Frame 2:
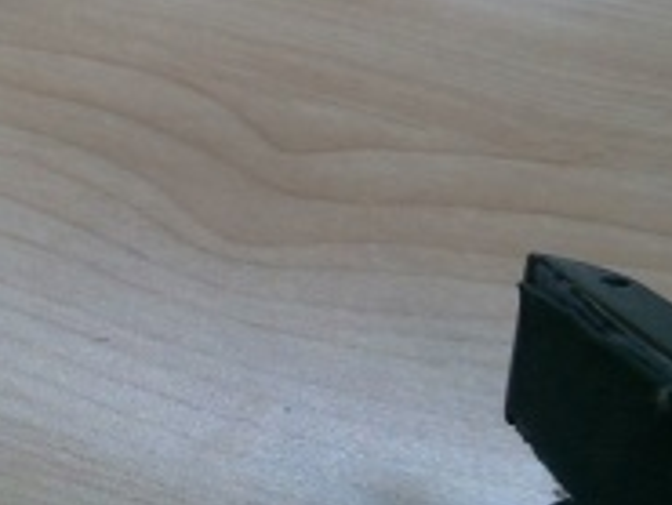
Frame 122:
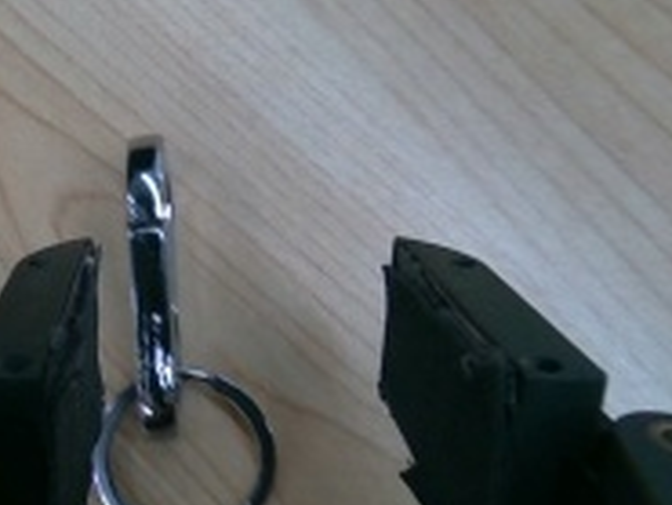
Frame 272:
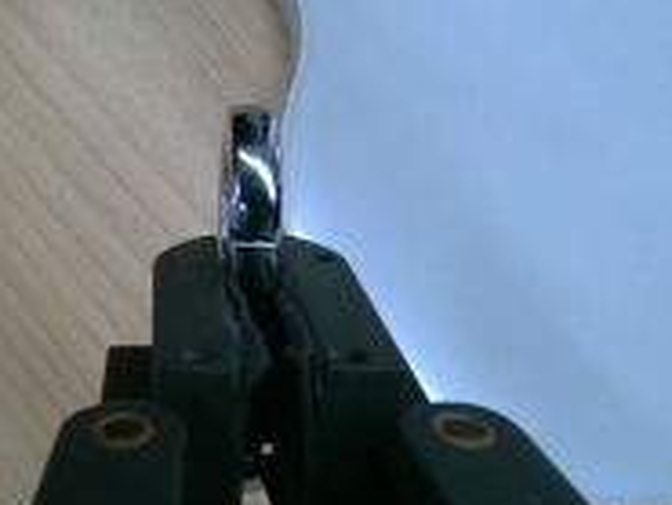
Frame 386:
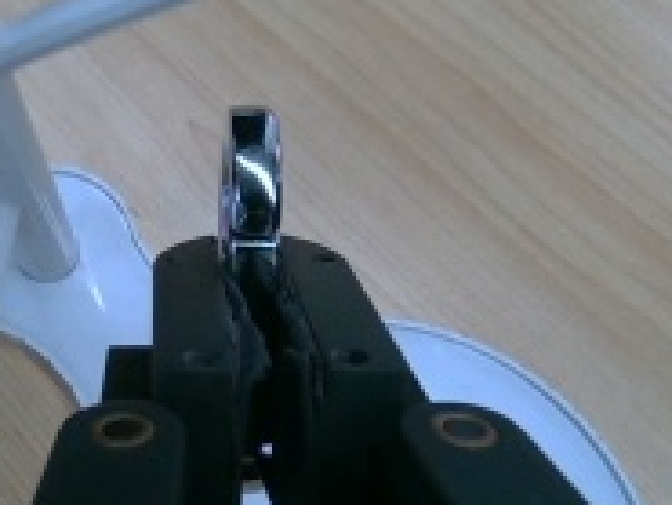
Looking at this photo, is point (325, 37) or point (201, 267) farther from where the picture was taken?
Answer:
Point (325, 37)
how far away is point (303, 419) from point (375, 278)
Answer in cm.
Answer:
19.0 centimeters
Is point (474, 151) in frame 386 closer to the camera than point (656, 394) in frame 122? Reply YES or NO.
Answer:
NO
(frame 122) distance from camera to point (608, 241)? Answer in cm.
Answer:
14.7 centimeters
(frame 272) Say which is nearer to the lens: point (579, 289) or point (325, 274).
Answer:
Point (325, 274)
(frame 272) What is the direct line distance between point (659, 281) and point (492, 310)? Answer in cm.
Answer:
4.6 centimeters
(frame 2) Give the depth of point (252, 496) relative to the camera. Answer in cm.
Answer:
13.4 centimeters
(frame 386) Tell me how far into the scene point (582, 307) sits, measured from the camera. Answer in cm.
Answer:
28.1 centimeters
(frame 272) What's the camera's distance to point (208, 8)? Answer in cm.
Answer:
24.1 centimeters
